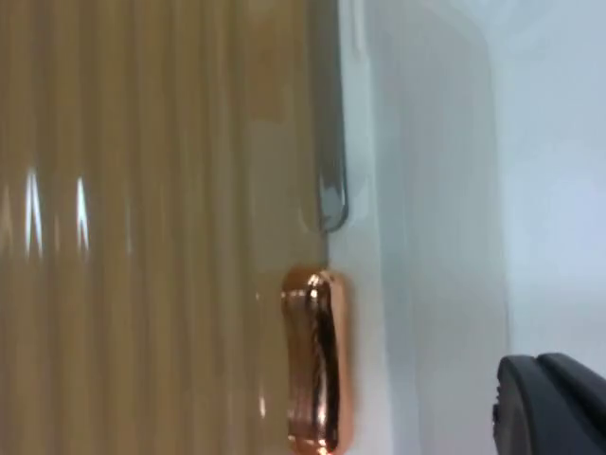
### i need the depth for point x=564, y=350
That's 235mm.

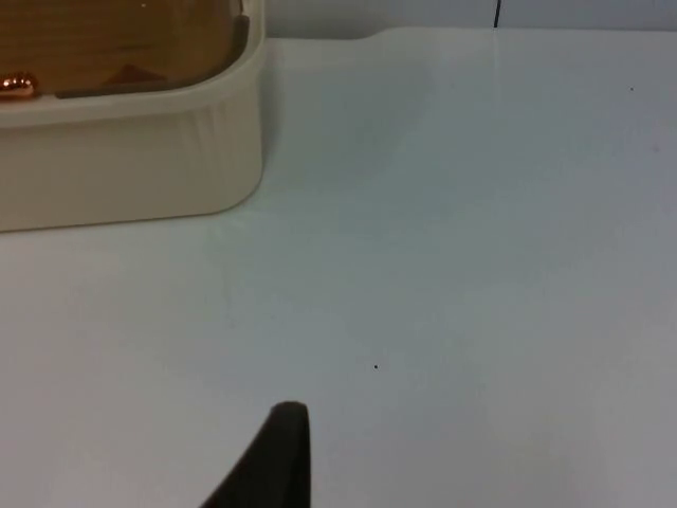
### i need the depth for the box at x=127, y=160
That's 476mm.

